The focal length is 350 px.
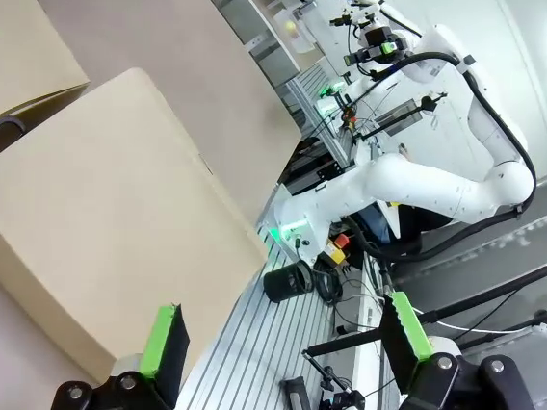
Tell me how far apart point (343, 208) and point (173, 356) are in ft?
2.778

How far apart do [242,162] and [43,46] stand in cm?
46.5

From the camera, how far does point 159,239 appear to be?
30.3cm

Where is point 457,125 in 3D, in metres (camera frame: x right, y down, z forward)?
(1.731, -0.757, 2.924)

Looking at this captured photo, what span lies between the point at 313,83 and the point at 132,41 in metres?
1.839

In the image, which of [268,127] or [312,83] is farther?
[312,83]

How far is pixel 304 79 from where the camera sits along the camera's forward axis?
205.1 cm

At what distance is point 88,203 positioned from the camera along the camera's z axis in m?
0.259

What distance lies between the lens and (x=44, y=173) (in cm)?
23.4

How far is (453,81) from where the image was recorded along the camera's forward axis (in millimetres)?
2730

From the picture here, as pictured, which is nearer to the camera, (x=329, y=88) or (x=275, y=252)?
(x=275, y=252)

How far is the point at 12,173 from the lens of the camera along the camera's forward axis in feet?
0.701

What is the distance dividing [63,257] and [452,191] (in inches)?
31.08

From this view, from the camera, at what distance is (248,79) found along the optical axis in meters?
0.893

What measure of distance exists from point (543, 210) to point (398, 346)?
12.559ft

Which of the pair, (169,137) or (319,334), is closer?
(169,137)

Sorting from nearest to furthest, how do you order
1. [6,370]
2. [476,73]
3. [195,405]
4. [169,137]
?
[6,370] → [169,137] → [195,405] → [476,73]

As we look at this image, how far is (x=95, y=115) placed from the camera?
11.06 inches

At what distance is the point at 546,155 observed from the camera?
107.16 inches

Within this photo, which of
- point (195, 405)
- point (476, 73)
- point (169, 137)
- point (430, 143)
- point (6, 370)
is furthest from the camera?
point (430, 143)

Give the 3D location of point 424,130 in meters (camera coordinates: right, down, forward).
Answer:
(1.428, -0.715, 3.066)

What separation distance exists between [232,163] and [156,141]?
1.121 ft

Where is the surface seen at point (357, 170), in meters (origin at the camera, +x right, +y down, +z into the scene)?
(0.226, -0.092, 0.918)
